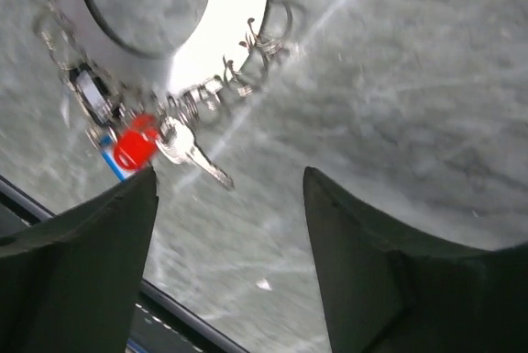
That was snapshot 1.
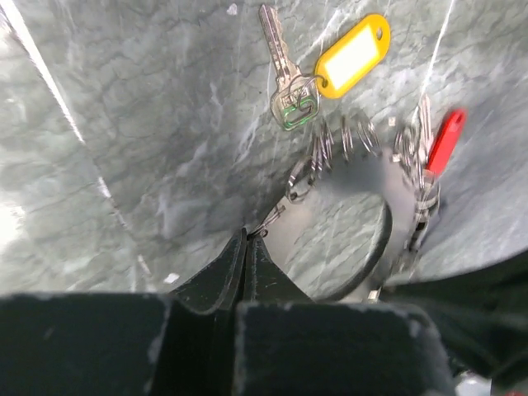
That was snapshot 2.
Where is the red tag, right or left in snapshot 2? right
